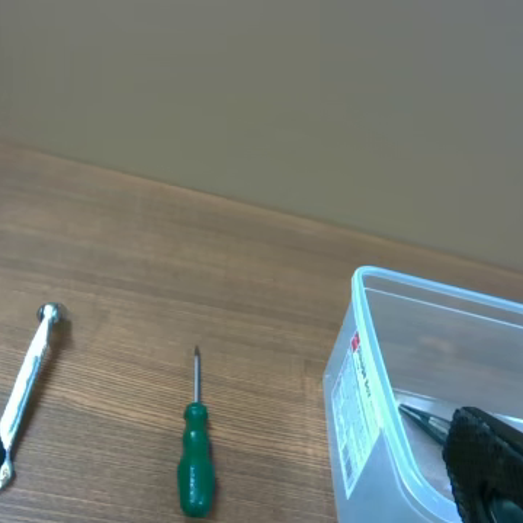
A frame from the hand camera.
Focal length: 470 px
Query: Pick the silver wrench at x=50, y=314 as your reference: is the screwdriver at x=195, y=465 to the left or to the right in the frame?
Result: Right.
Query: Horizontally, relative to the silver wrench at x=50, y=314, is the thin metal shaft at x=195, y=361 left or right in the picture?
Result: Right.
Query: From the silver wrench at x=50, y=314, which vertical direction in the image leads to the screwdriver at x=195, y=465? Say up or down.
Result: Down.
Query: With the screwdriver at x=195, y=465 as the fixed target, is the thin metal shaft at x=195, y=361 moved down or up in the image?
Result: Down.
